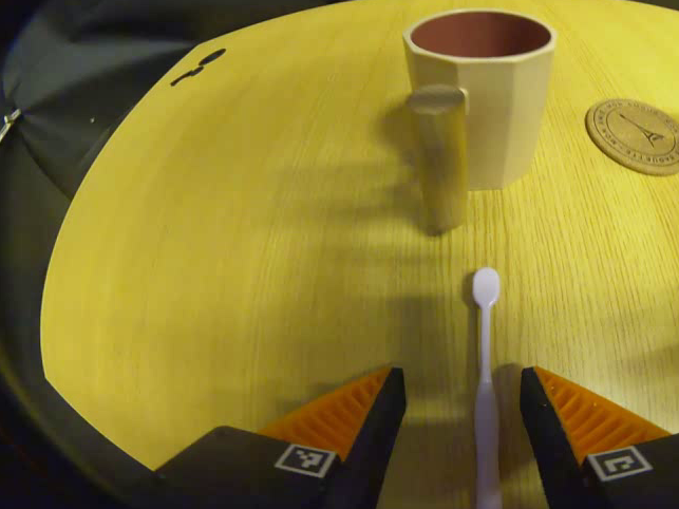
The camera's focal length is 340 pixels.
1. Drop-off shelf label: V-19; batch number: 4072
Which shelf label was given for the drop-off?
The drop-off shelf label is V-19.
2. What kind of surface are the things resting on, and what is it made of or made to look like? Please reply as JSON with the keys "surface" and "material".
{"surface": "table", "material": "wood"}
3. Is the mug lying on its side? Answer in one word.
No
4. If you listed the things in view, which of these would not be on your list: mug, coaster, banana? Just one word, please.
Banana
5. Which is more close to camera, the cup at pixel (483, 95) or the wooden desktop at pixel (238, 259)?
the cup
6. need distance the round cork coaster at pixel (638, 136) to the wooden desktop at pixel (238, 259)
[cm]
about 31.2 cm
